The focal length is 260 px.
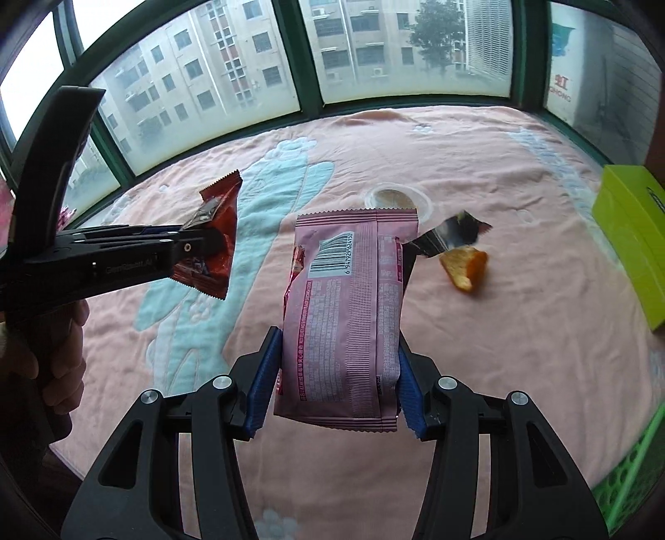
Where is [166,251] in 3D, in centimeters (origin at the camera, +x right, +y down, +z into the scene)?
(-8.3, -0.8, 10.7)

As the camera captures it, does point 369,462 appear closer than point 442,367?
Yes

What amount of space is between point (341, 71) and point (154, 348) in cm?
64.9

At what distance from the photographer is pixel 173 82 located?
0.418m

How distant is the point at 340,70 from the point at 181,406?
658mm

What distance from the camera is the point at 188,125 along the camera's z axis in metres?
0.528

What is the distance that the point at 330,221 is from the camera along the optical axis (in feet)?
0.496

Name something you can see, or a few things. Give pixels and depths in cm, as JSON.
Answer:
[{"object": "barcode packet", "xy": [353, 307], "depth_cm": 11.2}]

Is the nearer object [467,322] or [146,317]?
[467,322]

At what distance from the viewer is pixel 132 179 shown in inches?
22.89

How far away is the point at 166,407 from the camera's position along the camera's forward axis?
0.062 m

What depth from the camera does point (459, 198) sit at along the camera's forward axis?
0.284m

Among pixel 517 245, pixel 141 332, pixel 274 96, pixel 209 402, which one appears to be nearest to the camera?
pixel 209 402

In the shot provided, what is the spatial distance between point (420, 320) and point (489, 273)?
0.285 ft

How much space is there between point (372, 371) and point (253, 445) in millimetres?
143

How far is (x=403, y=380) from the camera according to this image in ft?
0.291

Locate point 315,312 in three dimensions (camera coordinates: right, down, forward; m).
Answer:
(-0.009, 0.020, 0.115)

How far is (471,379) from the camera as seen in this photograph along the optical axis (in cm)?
16.4
